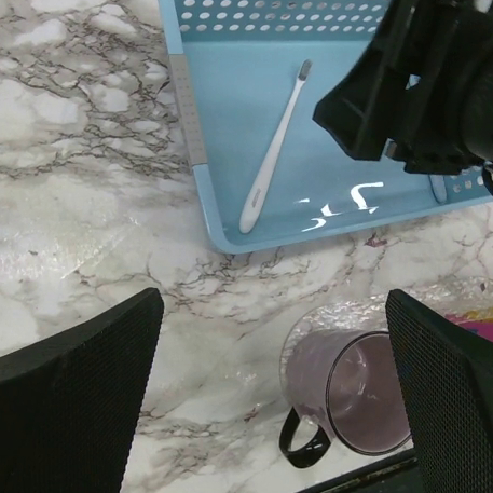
- If this photo were cut into a left photo and a right photo, which one, left or right, would the purple mug located at (340, 383) mostly be missing from?
= left
- Suppose a camera move to centre the purple mug located at (340, 383) is too small. Which side of centre will the purple mug located at (340, 383) still be on, right or left?
= right
